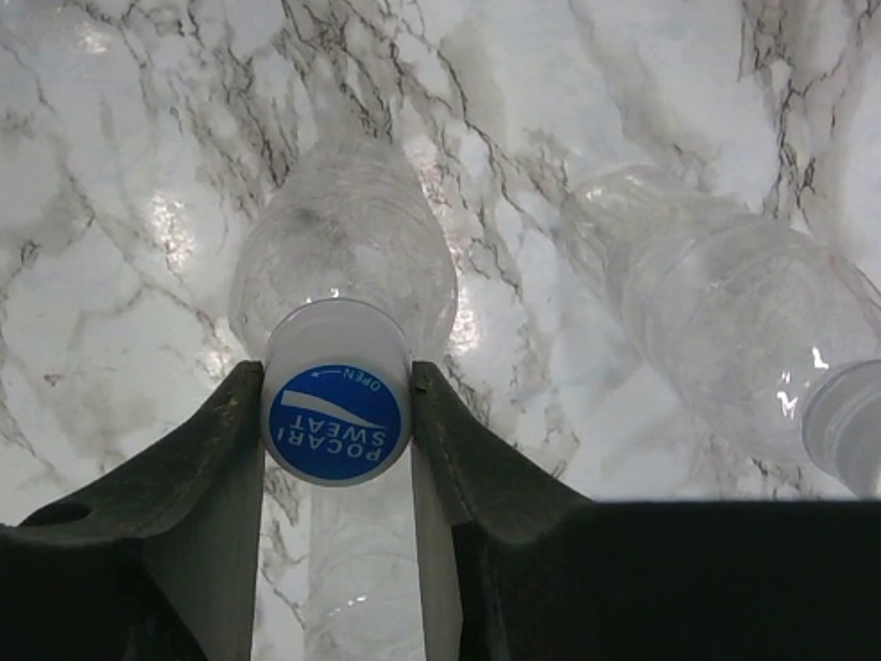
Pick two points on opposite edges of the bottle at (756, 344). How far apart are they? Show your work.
Actual size ≈ 6.0 cm
Endpoints: (706, 420), (822, 246)
Size in pixels = √((822 - 706)² + (420 - 246)²) = 209 px
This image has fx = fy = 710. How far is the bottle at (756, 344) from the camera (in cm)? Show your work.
Depth = focal length × actual size / size in pixels = 710 × 6.0 / 209 = 20.4 cm
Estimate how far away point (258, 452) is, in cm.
9.6
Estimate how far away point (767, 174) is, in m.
0.34
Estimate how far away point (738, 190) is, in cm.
34.3
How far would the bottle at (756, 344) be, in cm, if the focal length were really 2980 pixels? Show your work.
Depth = focal length × actual size / size in pixels = 2980 × 6.0 / 209 = 85.6 cm
